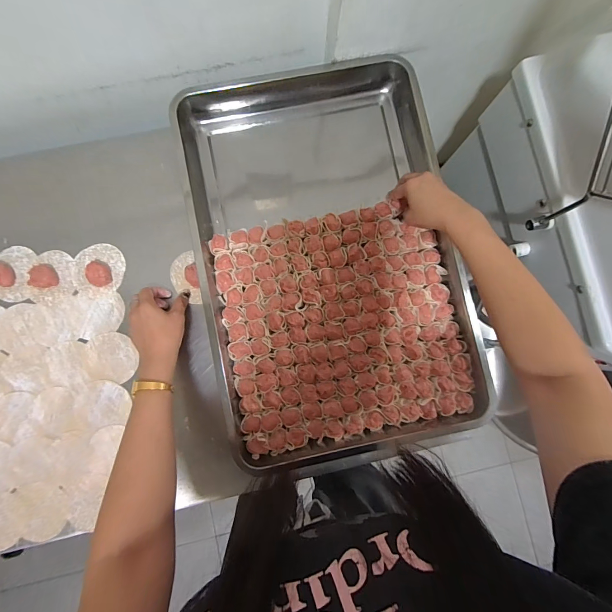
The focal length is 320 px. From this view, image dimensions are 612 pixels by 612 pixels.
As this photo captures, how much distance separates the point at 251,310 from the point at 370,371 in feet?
0.671

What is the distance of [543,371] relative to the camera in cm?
31.4

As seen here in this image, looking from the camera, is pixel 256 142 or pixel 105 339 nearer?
pixel 105 339

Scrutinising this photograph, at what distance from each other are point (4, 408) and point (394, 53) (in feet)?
2.687

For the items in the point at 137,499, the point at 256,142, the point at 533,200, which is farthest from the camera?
the point at 256,142

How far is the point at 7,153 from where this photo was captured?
1.714 feet

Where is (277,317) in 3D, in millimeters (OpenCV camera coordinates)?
(-42, 18, 490)

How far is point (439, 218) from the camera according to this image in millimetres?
418

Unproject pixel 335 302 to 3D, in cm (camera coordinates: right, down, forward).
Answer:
(4.5, -0.5, 49.7)

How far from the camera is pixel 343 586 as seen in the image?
8.70 inches

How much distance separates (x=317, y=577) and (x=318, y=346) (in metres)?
0.293

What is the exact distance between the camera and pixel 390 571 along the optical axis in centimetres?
21.9

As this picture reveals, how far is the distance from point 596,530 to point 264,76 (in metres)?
0.671

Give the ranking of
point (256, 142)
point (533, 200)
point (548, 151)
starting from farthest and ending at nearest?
point (256, 142), point (533, 200), point (548, 151)

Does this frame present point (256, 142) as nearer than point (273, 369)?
No

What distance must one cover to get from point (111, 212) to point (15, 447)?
1.281ft

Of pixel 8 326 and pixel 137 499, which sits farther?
pixel 8 326

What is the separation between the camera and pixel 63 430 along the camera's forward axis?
495 millimetres

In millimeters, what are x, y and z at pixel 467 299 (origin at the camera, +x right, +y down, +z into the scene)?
(243, -9, 488)

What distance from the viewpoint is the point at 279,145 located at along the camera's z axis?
815 mm

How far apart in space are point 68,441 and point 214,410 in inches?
8.69

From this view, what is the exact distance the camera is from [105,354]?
0.506m

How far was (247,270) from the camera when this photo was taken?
49.9 centimetres
